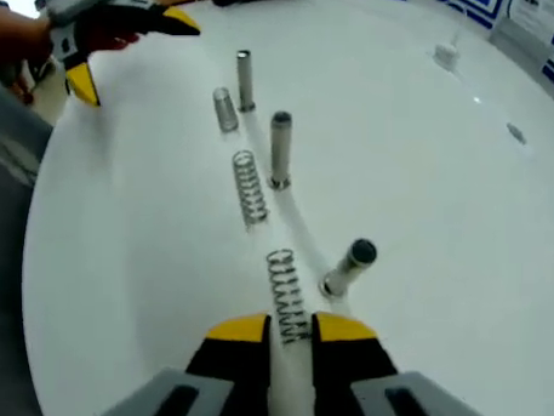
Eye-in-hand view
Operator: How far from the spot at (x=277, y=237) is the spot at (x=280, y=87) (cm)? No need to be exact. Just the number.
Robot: 16
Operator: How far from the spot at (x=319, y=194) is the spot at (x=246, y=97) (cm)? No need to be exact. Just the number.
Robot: 11
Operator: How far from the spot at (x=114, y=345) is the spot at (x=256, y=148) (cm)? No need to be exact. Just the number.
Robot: 17
